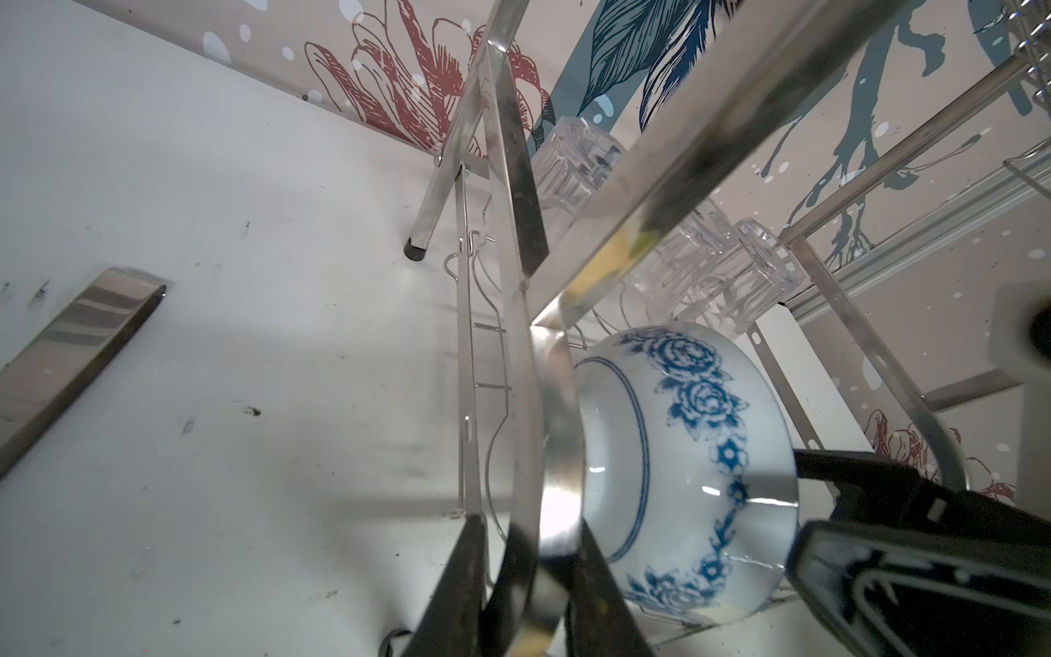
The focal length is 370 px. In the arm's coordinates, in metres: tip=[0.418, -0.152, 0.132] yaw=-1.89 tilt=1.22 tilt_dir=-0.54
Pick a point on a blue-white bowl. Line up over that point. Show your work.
Blue-white bowl: pixel (691, 494)
Where the gripper would land: (520, 534)
Error right in the image ≈ 0.058 m
Error up in the image ≈ 0.014 m
Image right, in the arm's axes = (cos(yaw), sin(yaw)) = (cos(-1.89), sin(-1.89)) = (-0.314, -0.949)
Image up, in the arm's axes = (-sin(yaw), cos(yaw)) = (0.949, -0.314)
Move = error right * image right + error up * image up = 0.058 * (-0.314, -0.949) + 0.014 * (0.949, -0.314) = (-0.005, -0.059) m
Goal = tip + move = (0.418, -0.152) + (-0.005, -0.059) = (0.413, -0.211) m
Length of the move = sqrt((-0.005)^2 + (-0.059)^2) = 0.059 m
Lined up to begin with (within 0.02 m)? 0.059 >= 0.02, so no
